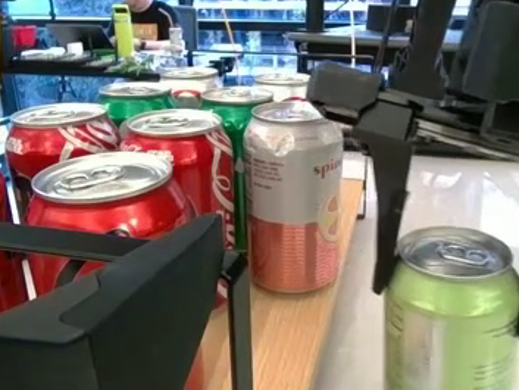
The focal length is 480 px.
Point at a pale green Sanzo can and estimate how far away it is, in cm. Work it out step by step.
Pixel: (453, 292)
Opposite edges: (385, 321), (515, 321)
Apparent span = 515 - 385 = 130 px
True span ≈ 5.8 cm
Depth = focal length × true span / apparent span = 480 × 5.8 / 130 = 21.4 cm
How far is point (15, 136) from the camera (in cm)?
28.4
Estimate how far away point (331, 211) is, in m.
0.323
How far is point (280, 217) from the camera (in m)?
0.312
